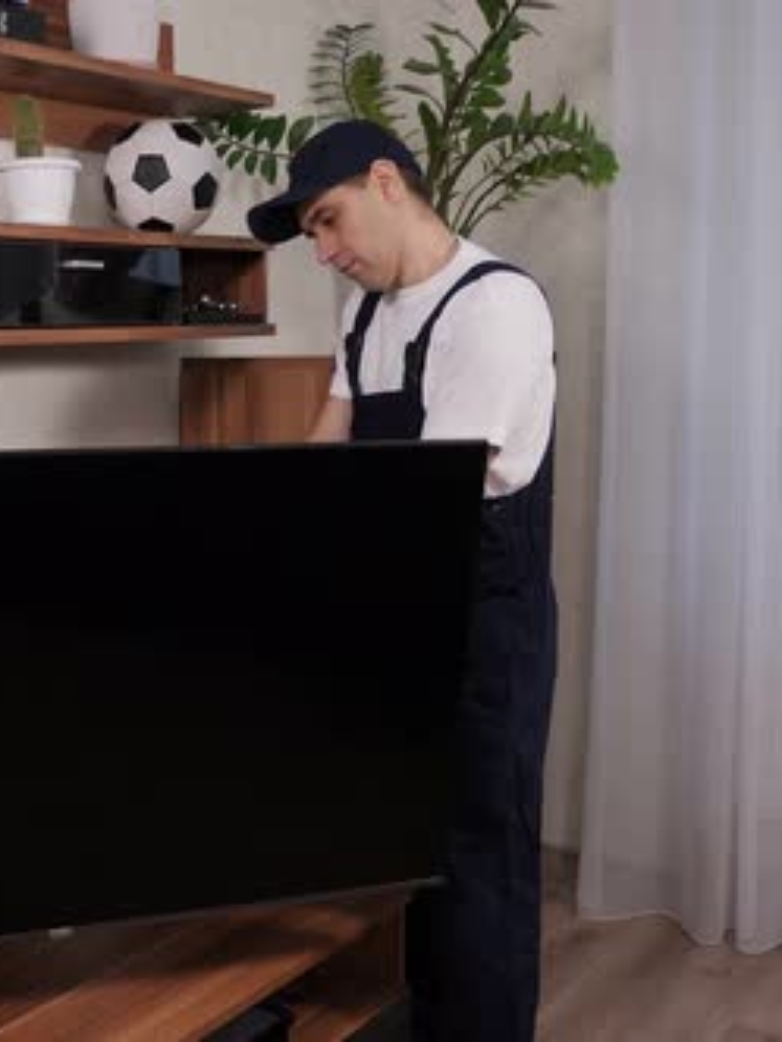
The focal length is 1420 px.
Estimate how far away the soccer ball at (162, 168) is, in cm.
232.4
